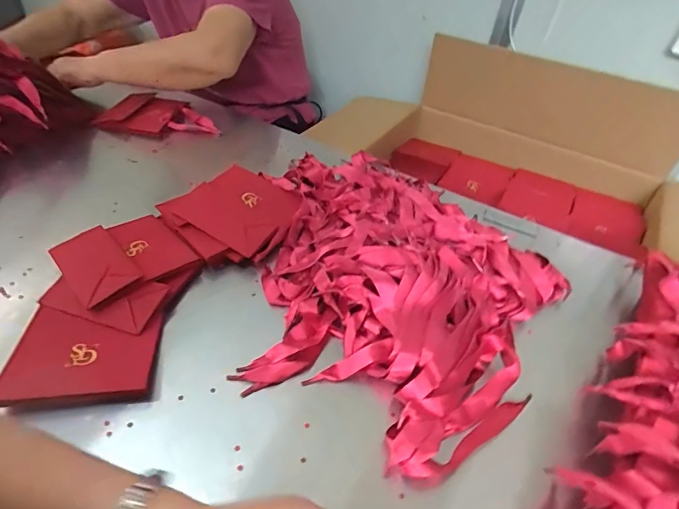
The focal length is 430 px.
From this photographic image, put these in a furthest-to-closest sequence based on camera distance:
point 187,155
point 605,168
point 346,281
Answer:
point 605,168, point 187,155, point 346,281

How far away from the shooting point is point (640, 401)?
0.40m

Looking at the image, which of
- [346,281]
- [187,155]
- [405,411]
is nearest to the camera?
[405,411]

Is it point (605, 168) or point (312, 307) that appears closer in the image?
point (312, 307)

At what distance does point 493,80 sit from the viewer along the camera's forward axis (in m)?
1.07

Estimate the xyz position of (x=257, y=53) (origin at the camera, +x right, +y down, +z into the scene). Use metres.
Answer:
(-0.193, -0.470, 0.999)

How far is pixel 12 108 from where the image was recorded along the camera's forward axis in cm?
68.8

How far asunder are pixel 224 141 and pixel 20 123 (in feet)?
1.10

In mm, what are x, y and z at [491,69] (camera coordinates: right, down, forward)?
(374, -457, 1052)

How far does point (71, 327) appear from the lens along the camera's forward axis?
1.561 ft

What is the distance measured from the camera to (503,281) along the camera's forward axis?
56.2 cm

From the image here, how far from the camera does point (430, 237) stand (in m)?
0.64

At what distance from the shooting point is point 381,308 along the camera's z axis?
49.6cm

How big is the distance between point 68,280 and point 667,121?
116.7 centimetres

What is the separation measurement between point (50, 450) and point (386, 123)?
101.0 cm

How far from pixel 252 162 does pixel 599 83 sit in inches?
31.80

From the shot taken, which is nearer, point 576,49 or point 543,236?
point 543,236

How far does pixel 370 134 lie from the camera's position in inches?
43.84

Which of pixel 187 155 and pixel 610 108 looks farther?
pixel 610 108

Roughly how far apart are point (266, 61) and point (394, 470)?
0.96 meters

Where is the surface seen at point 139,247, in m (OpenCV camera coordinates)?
(-0.265, -0.009, 0.567)

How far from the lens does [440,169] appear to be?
105.4 cm

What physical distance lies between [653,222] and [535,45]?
1.618 ft
